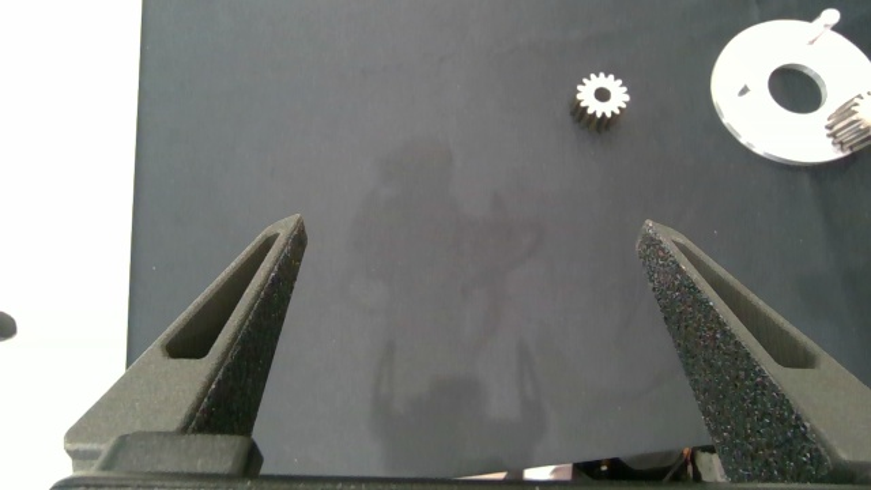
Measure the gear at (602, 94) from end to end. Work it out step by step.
Physical span ≈ 4.5 cm
Opposite edges: (583, 124), (614, 77)
Apparent span = sqrt((614 - 583)^2 + (124 - 77)^2) = 56 px
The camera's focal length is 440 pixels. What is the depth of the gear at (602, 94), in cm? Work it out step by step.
Distance = focal length * physical span / apparent span = 440 * 4.5 / 56 = 35.4 cm
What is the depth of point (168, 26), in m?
0.425
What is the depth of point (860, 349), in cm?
33.5
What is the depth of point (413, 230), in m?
0.369
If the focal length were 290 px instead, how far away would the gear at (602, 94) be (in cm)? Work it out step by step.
Distance = focal length * physical span / apparent span = 290 * 4.5 / 56 = 23.3 cm
